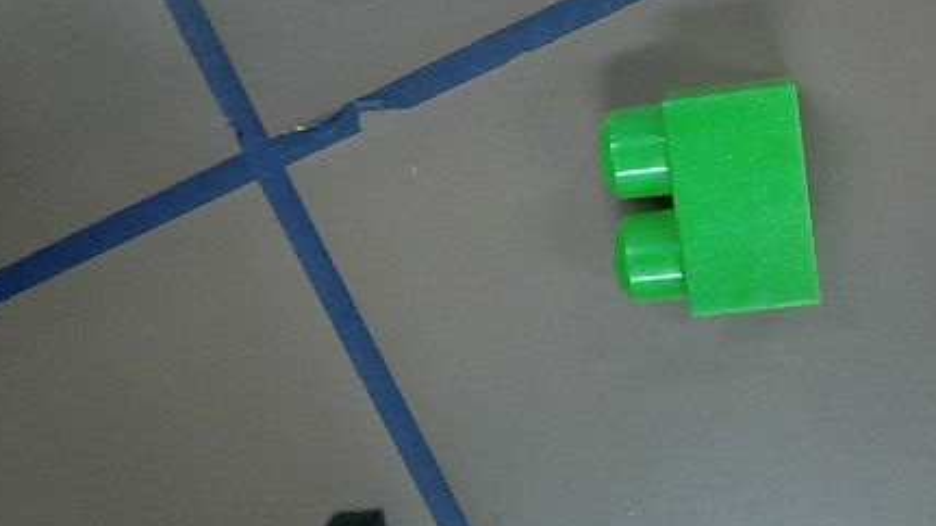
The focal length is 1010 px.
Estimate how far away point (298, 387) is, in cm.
33.9
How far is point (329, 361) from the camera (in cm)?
33.6
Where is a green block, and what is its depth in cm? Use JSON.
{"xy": [719, 151], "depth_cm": 27.9}
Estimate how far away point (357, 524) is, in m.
0.140
